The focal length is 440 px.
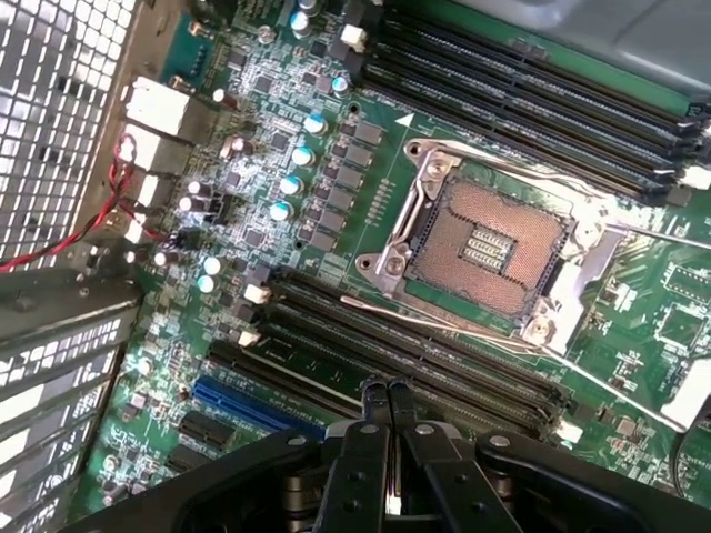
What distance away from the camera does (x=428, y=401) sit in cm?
20.2

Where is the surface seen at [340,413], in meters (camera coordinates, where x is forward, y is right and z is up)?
(0.202, -0.007, -0.066)

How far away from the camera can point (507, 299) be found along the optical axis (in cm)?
19.5

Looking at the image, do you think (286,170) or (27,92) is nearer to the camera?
(27,92)

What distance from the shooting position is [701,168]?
167 millimetres

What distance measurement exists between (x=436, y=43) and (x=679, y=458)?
215 mm

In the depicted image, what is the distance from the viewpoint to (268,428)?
207 millimetres

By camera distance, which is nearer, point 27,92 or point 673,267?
point 27,92

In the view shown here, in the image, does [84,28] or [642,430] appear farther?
[642,430]

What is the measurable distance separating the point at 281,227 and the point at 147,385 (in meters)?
0.109

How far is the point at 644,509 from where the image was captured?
7.5 centimetres

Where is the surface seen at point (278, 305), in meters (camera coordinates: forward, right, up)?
(0.205, -0.036, -0.016)

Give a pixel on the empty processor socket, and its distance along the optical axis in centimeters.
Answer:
[494, 238], 19.4 centimeters

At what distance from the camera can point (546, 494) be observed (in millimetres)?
91

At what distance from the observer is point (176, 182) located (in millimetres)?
208

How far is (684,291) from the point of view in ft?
0.618

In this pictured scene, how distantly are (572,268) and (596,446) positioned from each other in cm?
8.6

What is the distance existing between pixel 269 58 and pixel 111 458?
0.218 metres
